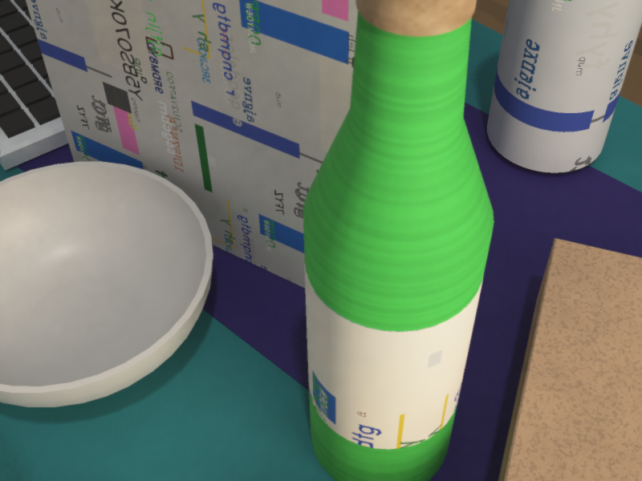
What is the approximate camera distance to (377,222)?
0.805 feet

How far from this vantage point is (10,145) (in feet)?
1.582

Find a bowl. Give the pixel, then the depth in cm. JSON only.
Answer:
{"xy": [95, 280], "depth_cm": 42.9}

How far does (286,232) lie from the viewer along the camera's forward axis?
406mm

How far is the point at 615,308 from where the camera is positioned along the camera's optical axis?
361 mm

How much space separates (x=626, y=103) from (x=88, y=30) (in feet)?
1.053

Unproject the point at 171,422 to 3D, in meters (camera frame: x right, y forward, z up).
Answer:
(-0.066, 0.381, -0.080)

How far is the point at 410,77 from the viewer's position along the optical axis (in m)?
0.216

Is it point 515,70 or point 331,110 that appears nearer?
point 331,110

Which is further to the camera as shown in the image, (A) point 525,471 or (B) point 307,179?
(B) point 307,179

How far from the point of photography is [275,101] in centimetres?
34.9

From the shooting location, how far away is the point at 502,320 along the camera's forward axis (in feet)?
1.364

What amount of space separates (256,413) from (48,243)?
0.463ft

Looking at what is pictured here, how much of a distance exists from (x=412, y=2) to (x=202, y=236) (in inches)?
8.55

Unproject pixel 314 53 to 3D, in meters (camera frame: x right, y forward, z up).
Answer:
(-0.002, 0.319, 0.069)

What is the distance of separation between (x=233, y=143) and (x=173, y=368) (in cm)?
10.8

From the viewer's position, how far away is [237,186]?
402mm

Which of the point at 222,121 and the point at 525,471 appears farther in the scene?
the point at 222,121
